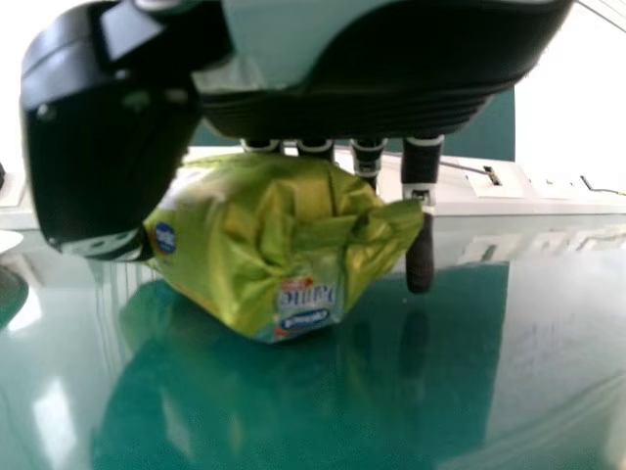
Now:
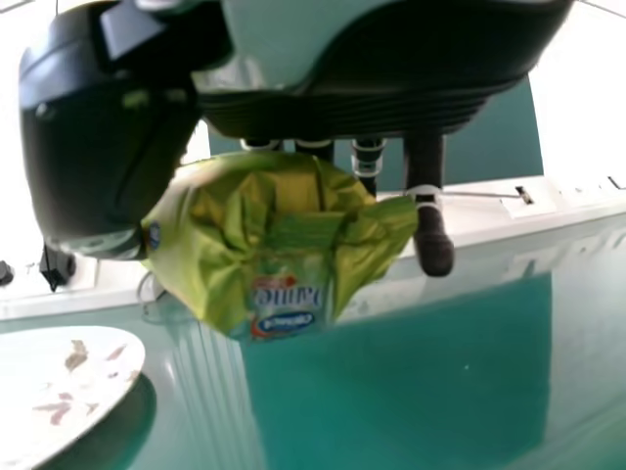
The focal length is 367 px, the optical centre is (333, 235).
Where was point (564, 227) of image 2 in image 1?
[530, 215]
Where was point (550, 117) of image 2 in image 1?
[529, 106]
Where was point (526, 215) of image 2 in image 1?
[492, 196]
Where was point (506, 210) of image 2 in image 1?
[471, 186]
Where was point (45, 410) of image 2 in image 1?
out of view
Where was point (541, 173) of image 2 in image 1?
[512, 159]
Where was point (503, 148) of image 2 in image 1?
[476, 126]
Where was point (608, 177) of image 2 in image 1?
[581, 176]
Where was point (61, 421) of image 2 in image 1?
out of view
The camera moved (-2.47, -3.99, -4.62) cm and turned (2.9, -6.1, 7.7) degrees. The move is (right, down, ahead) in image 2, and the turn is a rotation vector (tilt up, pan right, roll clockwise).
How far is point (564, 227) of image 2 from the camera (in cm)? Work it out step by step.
Match in image 1: (530, 215)
Lens distortion: too large to triangulate
Estimated depth ≈ 57.2 cm
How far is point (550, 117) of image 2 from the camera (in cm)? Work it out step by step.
Match in image 1: (529, 106)
Lens distortion: too large to triangulate
Estimated depth ≈ 71.1 cm
